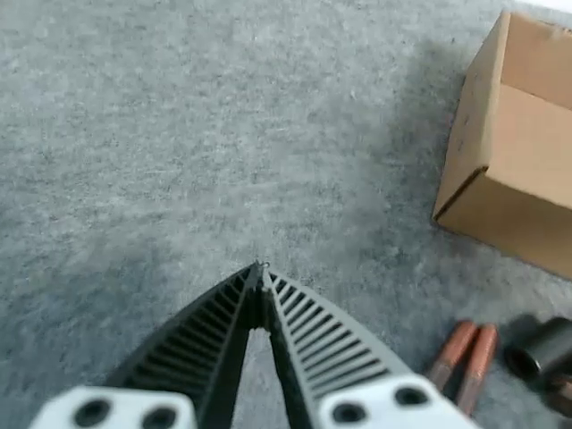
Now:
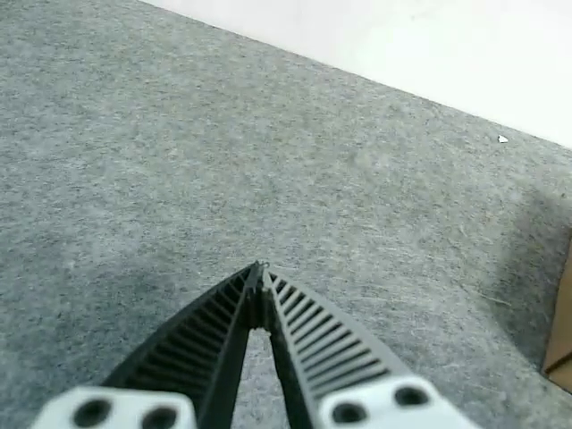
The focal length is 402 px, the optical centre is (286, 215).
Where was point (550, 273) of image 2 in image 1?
[442, 123]
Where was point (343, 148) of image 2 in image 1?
[219, 26]
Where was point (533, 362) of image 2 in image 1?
[424, 212]
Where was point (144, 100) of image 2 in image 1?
out of view
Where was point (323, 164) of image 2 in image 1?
[198, 48]
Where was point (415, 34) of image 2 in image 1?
out of view
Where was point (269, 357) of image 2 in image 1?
[160, 266]
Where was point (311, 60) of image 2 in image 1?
out of view
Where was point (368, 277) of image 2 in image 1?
[259, 164]
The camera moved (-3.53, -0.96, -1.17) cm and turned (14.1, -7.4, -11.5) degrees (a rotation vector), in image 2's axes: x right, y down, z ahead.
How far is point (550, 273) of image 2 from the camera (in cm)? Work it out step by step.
Same point in image 1: (442, 123)
Lens distortion: small
Without the rotation = (442, 123) rotated by (-14.1, 7.4, 11.5) degrees = (508, 260)
Disparity in x = 508 - 550 = -42 px
Pixels from centre = 508 - 286 = 222 px
Depth = (focal length * move right - pixels from centre * move ahead) / disparity = (402 * (-3.53) - 222 * (-1.17)) / (-42) = (-1419.06 - (-259.74)) / (-42) = -1159.32 / (-42) = 27.6 cm
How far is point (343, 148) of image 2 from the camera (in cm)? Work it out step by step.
Same point in image 1: (219, 26)
Lens distortion: small
Without the rotation = (219, 26) rotated by (-14.1, 7.4, 11.5) degrees = (301, 133)
Disparity in x = 301 - 343 = -42 px
Pixels from centre = 301 - 286 = 15 px
Depth = (focal length * move right - pixels from centre * move ahead) / disparity = (402 * (-3.53) - 15 * (-1.17)) / (-42) = (-1419.06 - (-17.55)) / (-42) = -1401.51 / (-42) = 33.4 cm
